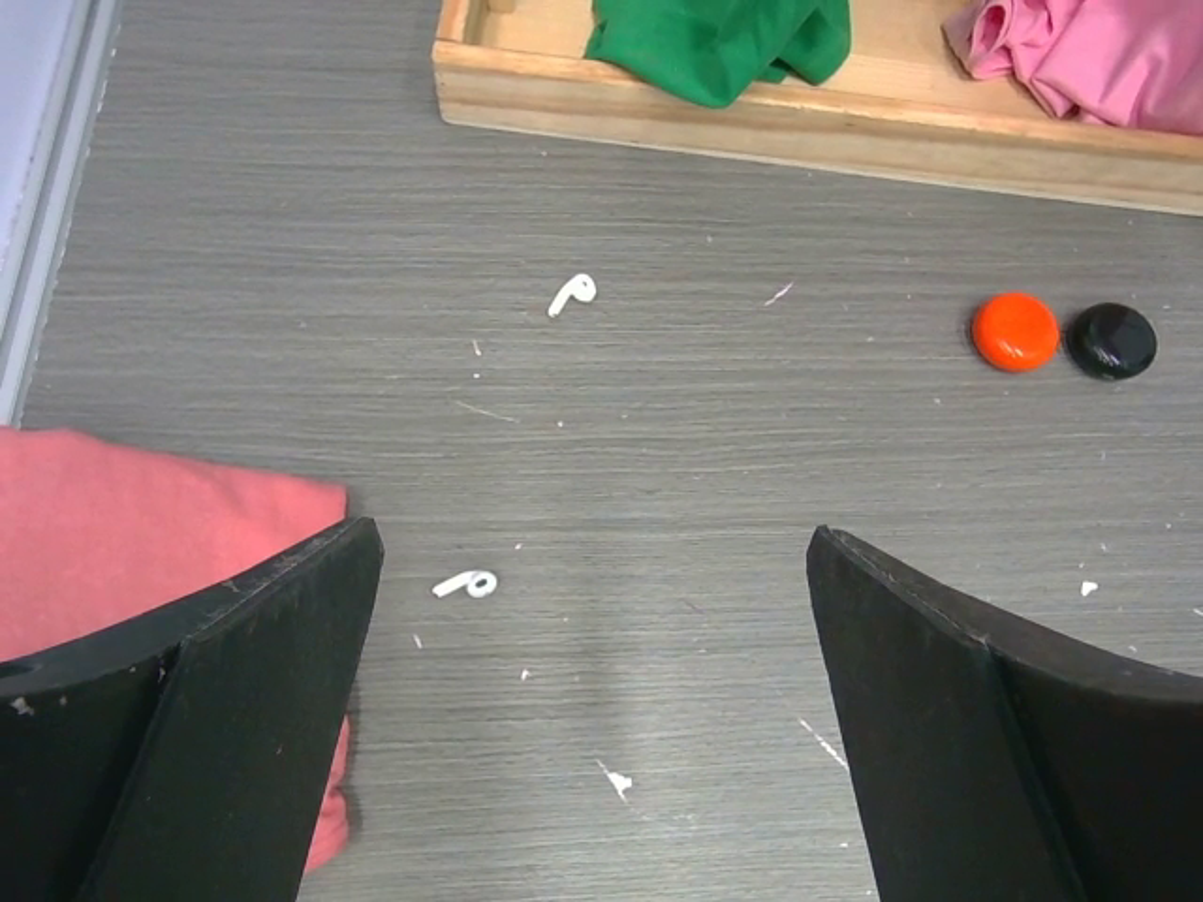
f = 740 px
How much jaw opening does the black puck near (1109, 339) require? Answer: 5.1 cm
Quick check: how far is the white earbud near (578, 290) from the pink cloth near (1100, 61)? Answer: 38.7 cm
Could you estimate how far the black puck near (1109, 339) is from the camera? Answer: 43.4 cm
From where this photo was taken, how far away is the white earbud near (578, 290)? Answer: 43.5 cm
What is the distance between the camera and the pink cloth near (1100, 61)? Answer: 48.5 cm
